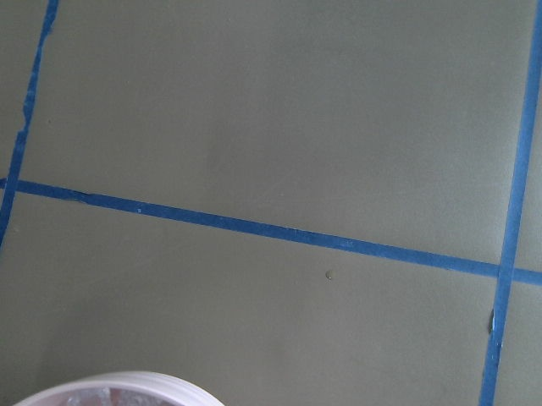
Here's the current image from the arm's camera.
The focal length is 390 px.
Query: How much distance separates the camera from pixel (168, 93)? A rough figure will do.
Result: 13 in.
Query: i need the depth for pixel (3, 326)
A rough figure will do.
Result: 13 in.
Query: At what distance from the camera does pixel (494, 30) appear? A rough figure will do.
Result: 12 in.
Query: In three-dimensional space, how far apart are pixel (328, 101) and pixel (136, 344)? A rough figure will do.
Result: 10 in.
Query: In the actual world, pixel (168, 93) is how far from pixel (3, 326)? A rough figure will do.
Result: 9 in.
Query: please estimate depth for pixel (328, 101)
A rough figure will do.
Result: 12 in.
